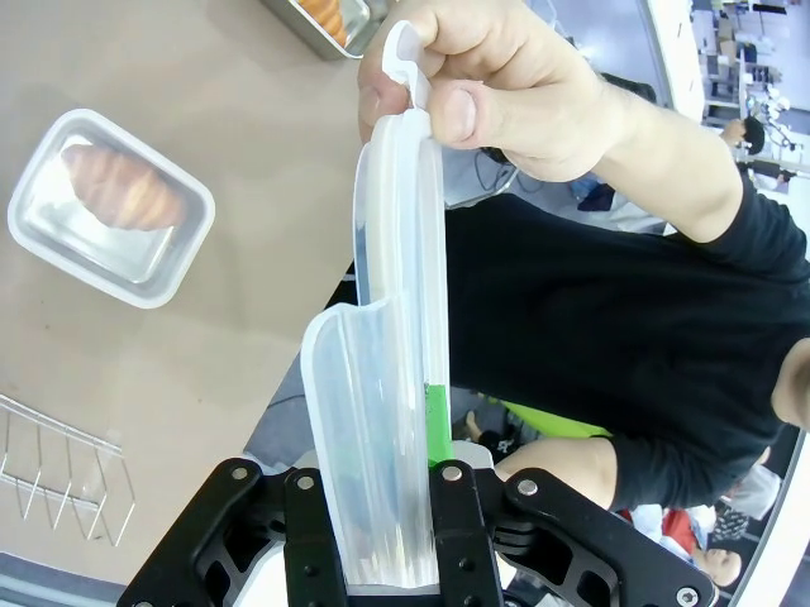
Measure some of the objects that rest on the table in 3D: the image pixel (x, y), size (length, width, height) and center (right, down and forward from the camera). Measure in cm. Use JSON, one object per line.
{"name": "clear plastic container", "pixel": [94, 201], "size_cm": [18.9, 13.3, 6.0], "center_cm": [-28.2, -9.0, 36.5]}

